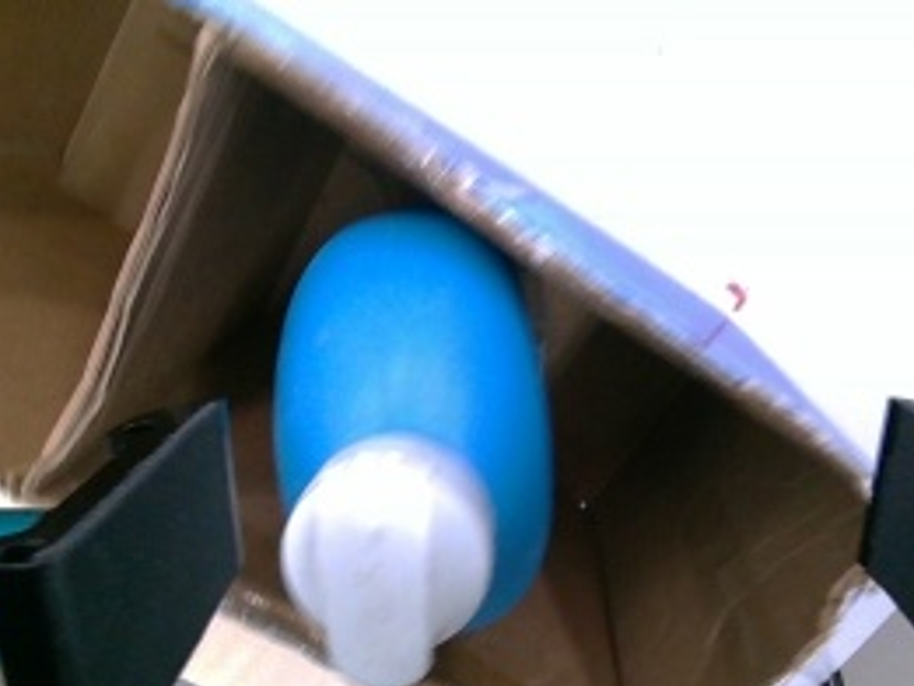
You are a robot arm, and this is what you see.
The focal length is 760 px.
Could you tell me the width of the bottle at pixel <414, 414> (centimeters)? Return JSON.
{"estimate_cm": 5.1}

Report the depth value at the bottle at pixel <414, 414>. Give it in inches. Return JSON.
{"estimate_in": 5.1}

